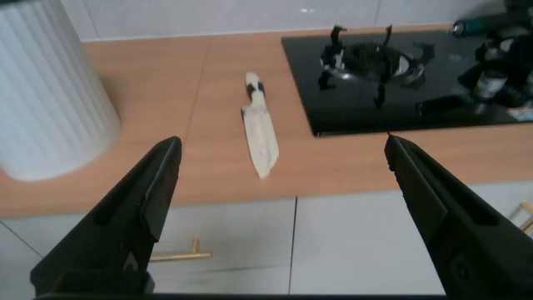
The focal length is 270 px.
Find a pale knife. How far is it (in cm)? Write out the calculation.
Position in the image: (259, 128)
Endpoints: (244, 127), (271, 121)
Apparent span = √((271 − 244)² + (127 − 121)²) = 28 px
True span ≈ 4.4 cm
Distance from the camera = focal length × true span ÷ apparent span = 270 × 4.4 ÷ 28 = 42.4 cm
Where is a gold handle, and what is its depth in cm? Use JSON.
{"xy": [173, 257], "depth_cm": 43.6}
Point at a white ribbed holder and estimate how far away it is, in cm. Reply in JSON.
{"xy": [46, 92], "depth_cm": 32.9}
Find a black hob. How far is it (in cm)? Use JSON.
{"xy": [400, 92], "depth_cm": 51.3}
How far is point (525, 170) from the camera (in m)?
0.368
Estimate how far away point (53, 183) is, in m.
0.369
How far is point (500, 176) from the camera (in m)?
0.363
